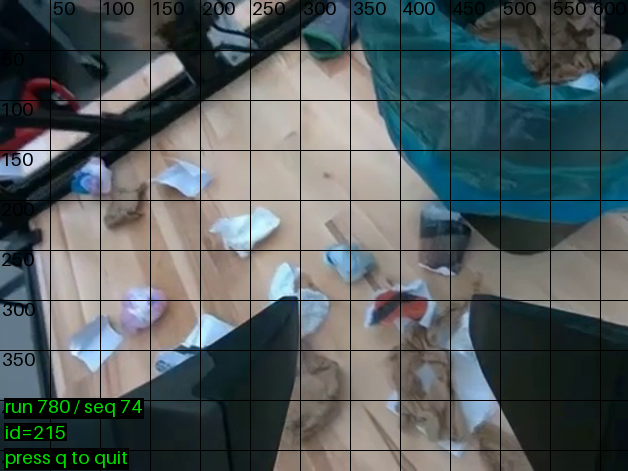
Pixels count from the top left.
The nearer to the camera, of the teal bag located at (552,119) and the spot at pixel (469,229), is the teal bag located at (552,119).
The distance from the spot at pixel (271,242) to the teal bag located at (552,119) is 36 cm.
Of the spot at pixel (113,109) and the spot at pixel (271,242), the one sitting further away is the spot at pixel (113,109).
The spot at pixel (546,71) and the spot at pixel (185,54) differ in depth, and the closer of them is the spot at pixel (546,71).
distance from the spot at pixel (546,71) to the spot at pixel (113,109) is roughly 68 cm
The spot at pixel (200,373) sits 7 cm from the camera.
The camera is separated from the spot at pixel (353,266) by 42 cm.
